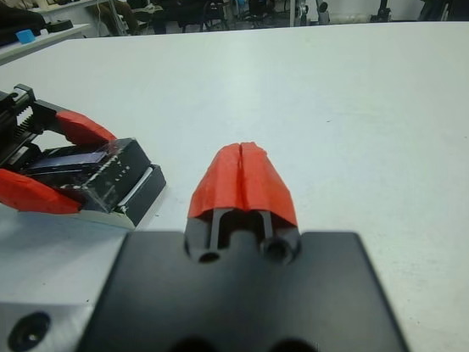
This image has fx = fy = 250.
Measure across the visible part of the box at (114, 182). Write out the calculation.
Real size: about 8.1 cm
Edge pixels: (65, 147), (149, 207)
Apparent size = sqrt((149 - 65)^2 + (207 - 147)^2) = 103 px
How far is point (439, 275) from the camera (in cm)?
13.0
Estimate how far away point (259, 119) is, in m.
0.282
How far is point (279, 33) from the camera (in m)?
0.591
